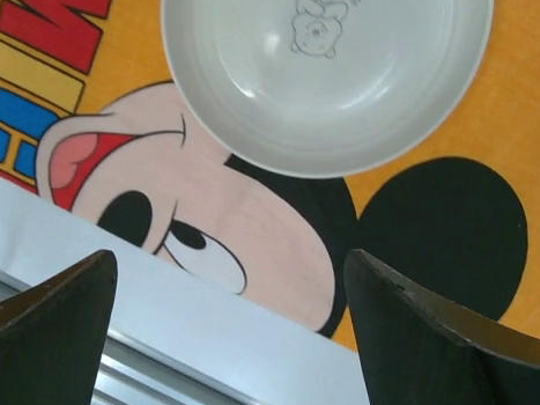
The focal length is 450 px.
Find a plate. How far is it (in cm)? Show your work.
Pixel: (326, 34)
Edges: (164, 45), (486, 45)
Apparent size = 486 - 164 = 322 px
Real size ≈ 19.7 cm
Depth = focal length × real size / apparent size = 450 × 19.7 / 322 = 27.5 cm
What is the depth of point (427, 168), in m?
0.320
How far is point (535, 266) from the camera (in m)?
0.333
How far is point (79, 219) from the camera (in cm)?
36.5
